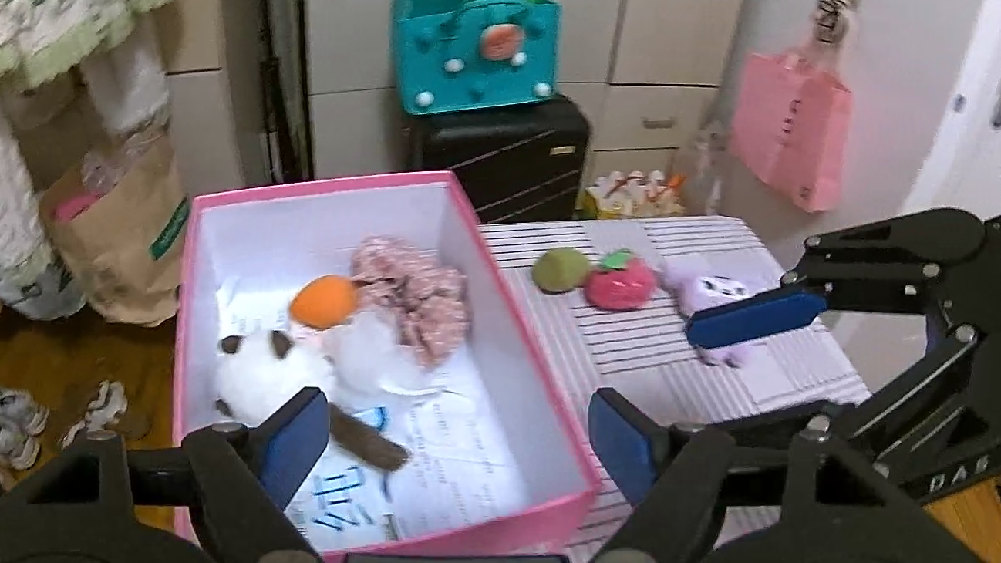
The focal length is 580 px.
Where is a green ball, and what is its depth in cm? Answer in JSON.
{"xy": [561, 271], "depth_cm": 48.3}
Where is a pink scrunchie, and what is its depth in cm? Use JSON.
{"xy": [416, 298], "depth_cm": 43.2}
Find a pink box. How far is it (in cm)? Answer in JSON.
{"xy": [515, 373], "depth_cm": 34.7}
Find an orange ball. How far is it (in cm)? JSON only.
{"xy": [324, 301], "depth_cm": 40.0}
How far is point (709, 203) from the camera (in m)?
1.32
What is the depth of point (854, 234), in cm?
19.8
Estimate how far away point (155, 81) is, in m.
1.04
